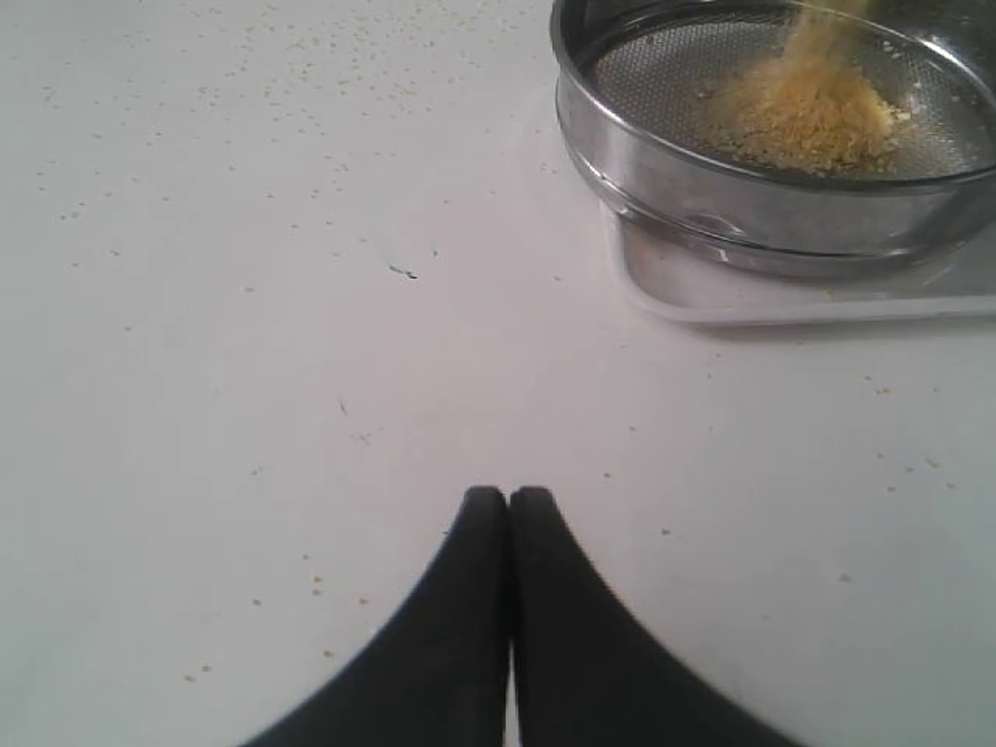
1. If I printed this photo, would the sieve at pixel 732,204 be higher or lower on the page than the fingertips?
Higher
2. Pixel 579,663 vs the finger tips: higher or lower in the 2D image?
Lower
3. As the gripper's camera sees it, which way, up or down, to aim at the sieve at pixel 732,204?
Up
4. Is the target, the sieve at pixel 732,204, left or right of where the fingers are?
Right
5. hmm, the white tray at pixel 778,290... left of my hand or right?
Right
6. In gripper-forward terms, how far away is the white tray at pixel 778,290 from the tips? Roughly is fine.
0.19 m
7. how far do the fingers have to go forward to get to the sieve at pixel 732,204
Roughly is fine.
0.17 m
